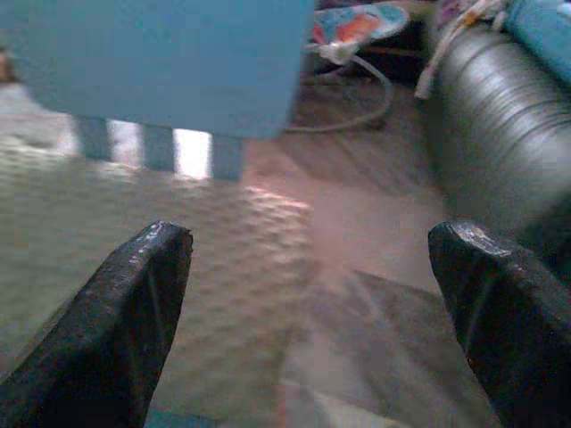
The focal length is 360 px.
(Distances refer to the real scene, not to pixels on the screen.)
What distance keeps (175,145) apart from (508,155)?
0.530 m

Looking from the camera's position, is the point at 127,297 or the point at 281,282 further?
the point at 281,282

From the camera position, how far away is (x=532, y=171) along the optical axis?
0.540 m

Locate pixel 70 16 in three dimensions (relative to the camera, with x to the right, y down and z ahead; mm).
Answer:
(-235, -208, 391)

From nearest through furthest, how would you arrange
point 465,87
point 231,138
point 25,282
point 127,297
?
1. point 127,297
2. point 25,282
3. point 231,138
4. point 465,87

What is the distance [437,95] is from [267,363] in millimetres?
970

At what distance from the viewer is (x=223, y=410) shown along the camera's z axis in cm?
26.7

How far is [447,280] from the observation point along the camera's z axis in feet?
0.305

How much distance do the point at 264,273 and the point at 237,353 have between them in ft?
0.256

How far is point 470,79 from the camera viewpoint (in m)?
0.844

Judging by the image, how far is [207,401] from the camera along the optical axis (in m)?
0.268

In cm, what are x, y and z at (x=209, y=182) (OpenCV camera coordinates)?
(-9.5, -3.3, 43.8)

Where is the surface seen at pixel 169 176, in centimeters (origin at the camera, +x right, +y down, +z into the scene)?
(-14.2, -4.0, 43.5)

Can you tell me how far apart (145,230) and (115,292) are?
2.7cm

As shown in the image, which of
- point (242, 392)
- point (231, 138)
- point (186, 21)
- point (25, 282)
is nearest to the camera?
point (242, 392)

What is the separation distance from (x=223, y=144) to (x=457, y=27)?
2.899 ft

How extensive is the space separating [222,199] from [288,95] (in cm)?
13.6

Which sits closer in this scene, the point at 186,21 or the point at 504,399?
the point at 504,399

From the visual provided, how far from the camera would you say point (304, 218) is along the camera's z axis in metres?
0.435

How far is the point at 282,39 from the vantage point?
37.2cm

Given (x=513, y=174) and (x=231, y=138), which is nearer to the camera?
(x=231, y=138)

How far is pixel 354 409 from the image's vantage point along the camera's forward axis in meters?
0.647

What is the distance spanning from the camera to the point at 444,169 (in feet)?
3.080
